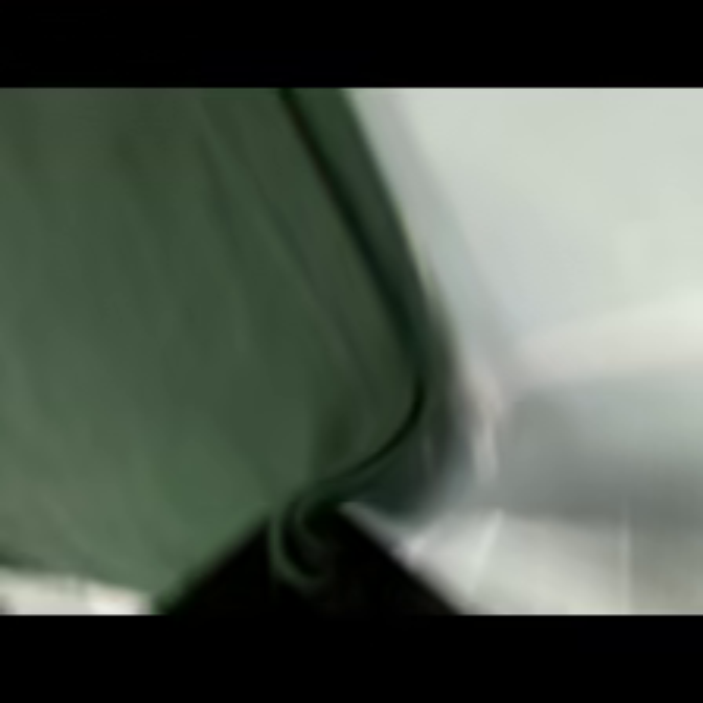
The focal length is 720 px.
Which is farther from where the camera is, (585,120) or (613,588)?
(613,588)

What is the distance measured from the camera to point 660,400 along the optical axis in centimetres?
11.6

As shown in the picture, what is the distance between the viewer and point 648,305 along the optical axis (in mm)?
108

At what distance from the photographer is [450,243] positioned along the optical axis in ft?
0.39

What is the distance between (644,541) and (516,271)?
5.8cm

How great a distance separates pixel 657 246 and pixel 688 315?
0.039 ft

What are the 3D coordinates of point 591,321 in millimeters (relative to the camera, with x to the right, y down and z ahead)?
(45, -11, 114)

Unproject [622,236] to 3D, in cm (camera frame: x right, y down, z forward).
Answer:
(4.6, -2.2, 10.4)

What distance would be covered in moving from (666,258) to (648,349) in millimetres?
16

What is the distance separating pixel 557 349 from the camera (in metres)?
0.12

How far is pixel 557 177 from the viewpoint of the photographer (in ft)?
0.34

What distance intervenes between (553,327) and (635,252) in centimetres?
1.8

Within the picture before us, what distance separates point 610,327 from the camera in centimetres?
11.3

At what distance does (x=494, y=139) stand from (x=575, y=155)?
12mm

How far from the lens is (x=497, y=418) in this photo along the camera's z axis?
0.448 feet

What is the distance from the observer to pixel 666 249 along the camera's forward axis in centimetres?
10.2

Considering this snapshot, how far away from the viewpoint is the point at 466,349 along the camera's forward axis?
0.13 m

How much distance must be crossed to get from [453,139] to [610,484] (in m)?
0.07

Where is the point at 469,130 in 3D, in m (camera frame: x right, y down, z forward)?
(0.024, -0.038, 0.106)
